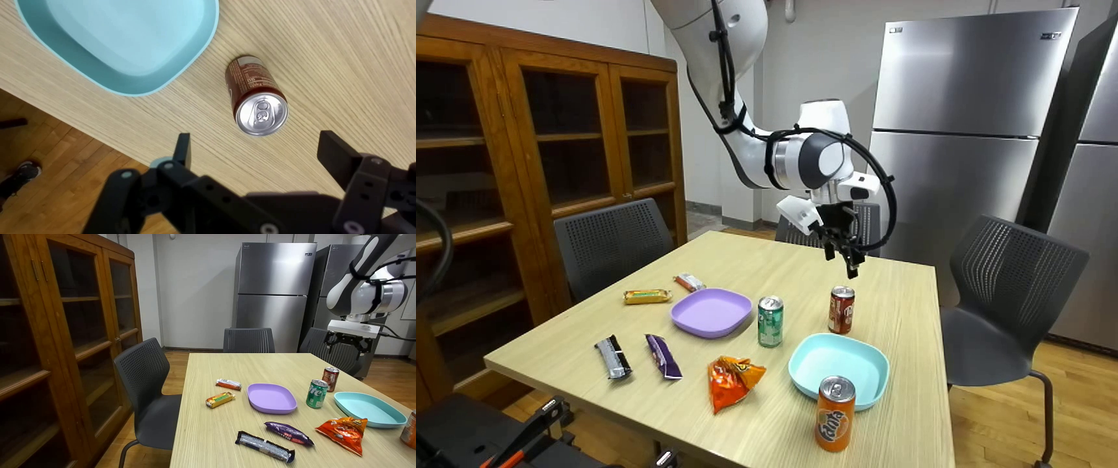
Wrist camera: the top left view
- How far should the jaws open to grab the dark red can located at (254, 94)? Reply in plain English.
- Roughly 5.3 cm.
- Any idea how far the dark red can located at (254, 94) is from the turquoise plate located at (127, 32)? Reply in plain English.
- I'd say 17.2 cm.
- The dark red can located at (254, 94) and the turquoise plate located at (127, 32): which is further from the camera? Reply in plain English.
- Farther: the turquoise plate
